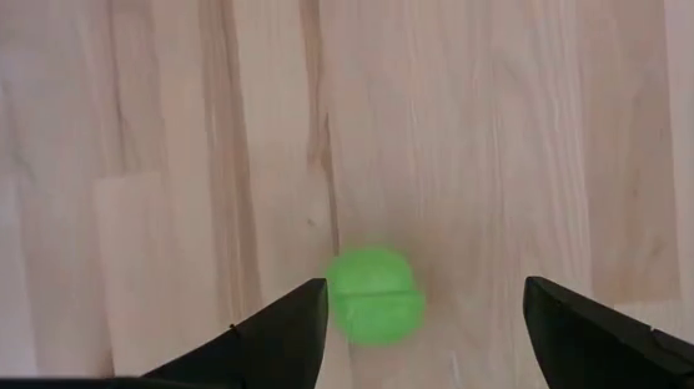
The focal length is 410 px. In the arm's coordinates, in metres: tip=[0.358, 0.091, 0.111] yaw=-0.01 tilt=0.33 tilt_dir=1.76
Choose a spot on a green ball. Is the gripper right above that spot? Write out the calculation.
Green ball: pixel (373, 294)
Spot straight below the gripper: (418, 251)
Gap right in the picture ≈ -0.022 m
Gap up in the picture ≈ -0.016 m
Picture right, in the arm's axes = (cos(yaw), sin(yaw)) = (cos(-0.01), sin(-0.01)) = (1.000, -0.010)
Picture up, in the arm's axes = (-sin(yaw), cos(yaw)) = (0.010, 1.000)
Move = gap right × picture right + gap up × picture up = -0.022 × (1.000, -0.010) + (-0.016) × (0.010, 1.000) = (-0.022, -0.016) m
Goal = tip + move = (0.358, 0.091) + (-0.022, -0.016) = (0.336, 0.075) m
Length of the move = √((-0.022)² + (-0.016)²) = 0.027 m
Lined up (within 0.02 m)? 0.027 ≥ 0.02, so no
